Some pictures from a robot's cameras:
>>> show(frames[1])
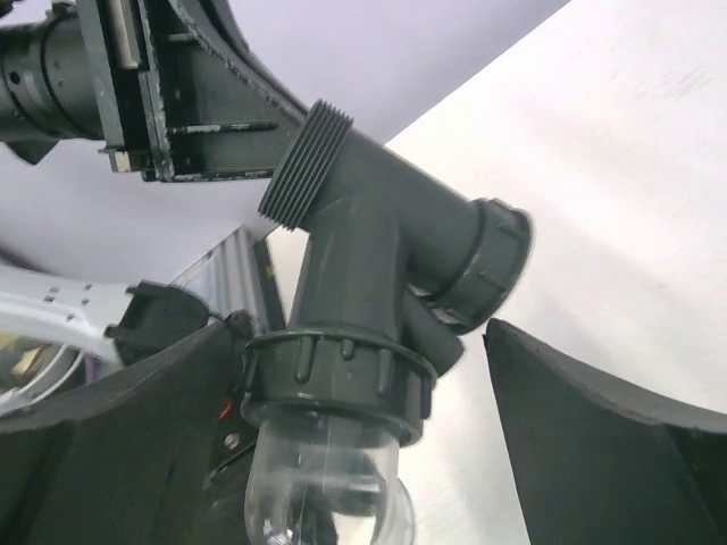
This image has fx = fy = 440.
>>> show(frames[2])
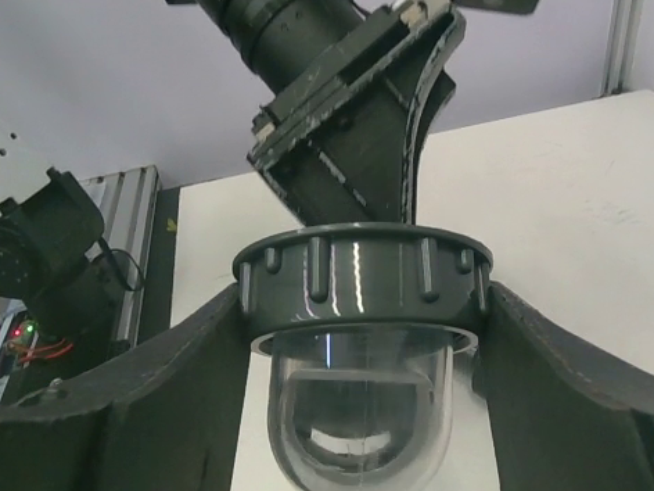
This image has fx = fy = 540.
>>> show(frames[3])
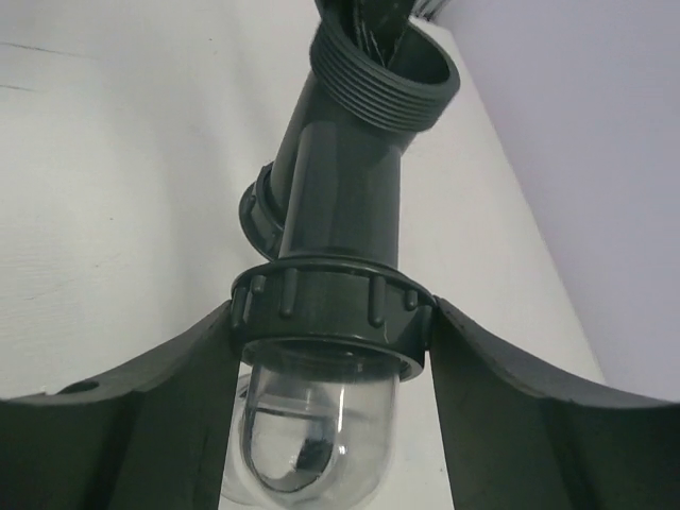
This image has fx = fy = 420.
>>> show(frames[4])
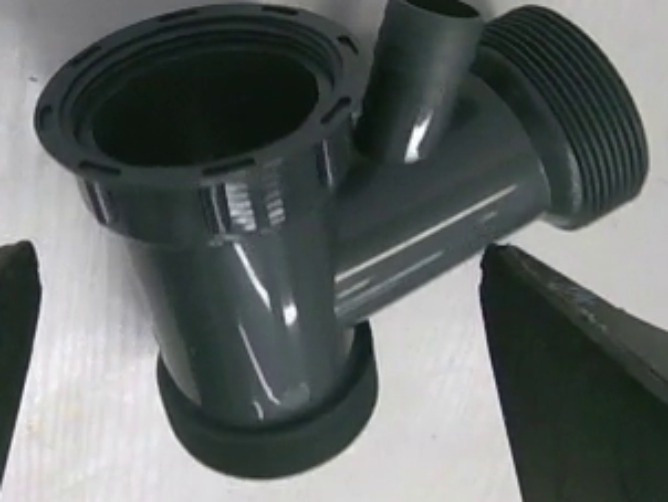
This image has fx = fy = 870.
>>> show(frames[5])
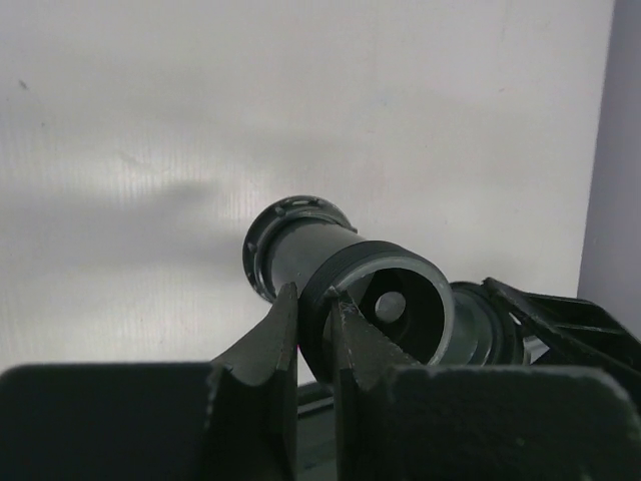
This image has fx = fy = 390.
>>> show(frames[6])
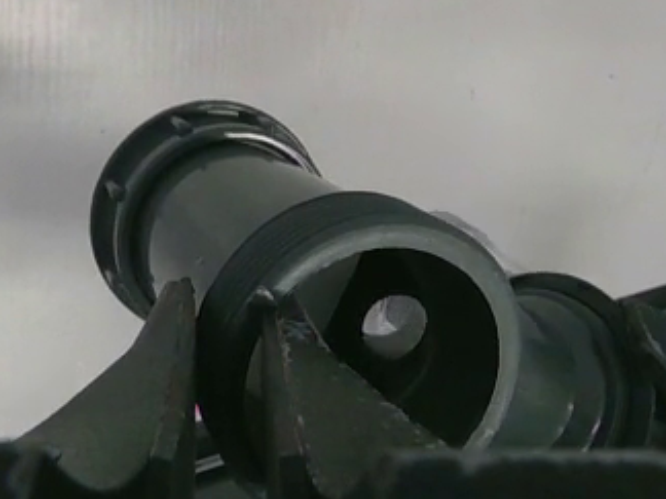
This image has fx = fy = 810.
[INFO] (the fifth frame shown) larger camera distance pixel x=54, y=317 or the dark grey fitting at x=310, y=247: Pixel x=54, y=317
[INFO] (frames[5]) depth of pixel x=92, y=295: 30.0 centimeters
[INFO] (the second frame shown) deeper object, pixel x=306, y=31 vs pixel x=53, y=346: Pixel x=53, y=346
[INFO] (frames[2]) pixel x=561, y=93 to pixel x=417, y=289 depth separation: 73.3 centimeters
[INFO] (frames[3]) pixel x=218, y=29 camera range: 44.1 centimeters
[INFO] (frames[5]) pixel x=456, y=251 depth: 51.5 centimeters
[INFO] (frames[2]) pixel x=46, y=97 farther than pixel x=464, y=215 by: 13.5 centimeters
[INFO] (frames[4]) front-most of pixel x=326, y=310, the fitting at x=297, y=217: The fitting at x=297, y=217
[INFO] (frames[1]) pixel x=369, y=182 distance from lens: 18.1 centimeters
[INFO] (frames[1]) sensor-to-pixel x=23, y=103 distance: 21.4 centimeters
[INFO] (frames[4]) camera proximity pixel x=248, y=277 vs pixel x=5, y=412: Pixel x=5, y=412
